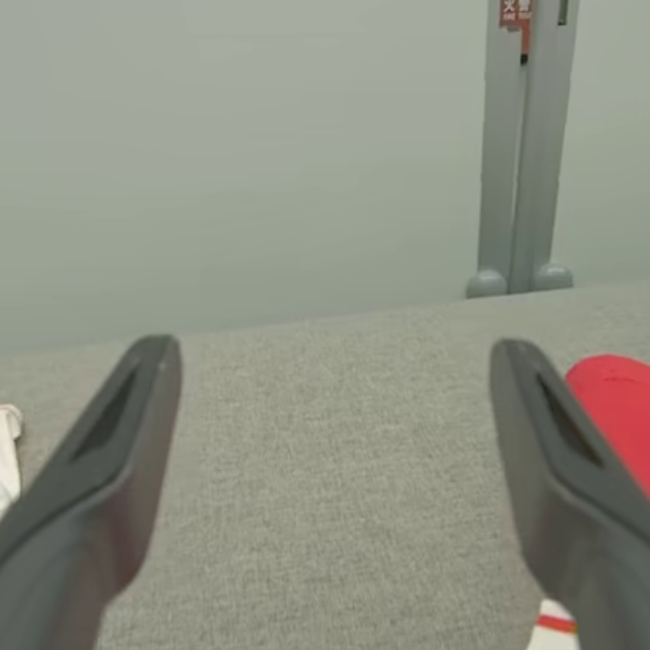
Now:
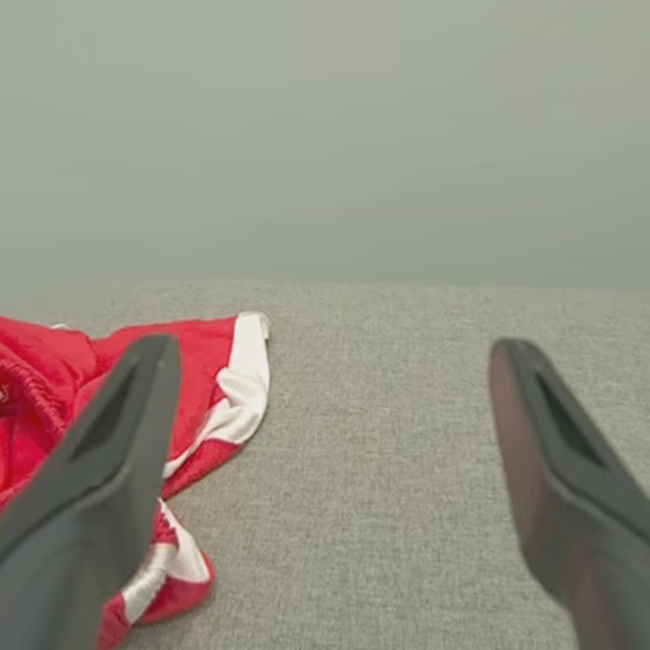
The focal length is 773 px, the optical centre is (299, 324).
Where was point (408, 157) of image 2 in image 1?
[187, 187]
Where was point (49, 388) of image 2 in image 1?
out of view
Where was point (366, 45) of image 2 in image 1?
[121, 76]
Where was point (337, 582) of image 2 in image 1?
out of view
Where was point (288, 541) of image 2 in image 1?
out of view
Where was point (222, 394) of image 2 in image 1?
out of view
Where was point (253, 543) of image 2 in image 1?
out of view
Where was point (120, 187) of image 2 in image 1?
out of view
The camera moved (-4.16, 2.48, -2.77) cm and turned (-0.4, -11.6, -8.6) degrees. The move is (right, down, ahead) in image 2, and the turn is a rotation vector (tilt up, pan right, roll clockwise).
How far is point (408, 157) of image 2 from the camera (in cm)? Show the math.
Match in image 1: (187, 187)
Lens distortion: small
With the camera's turn undone = (187, 187) rotated by (0.4, 11.6, 8.6) degrees = (366, 179)
Parallax in x = 366 - 408 = -42 px
Pixels from centre = 366 - 299 = 67 px
Depth = (focal length * move right - pixels from centre * move ahead) / parallax = (773 * (-4.16) - 67 * (-2.77)) / (-42) = (-3215.68 - (-185.59)) / (-42) = -3030.09 / (-42) = 72.1 cm
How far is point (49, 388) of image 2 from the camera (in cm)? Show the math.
Match in image 1: out of view, so can't triangulate
Estimated depth ~ 31.0 cm
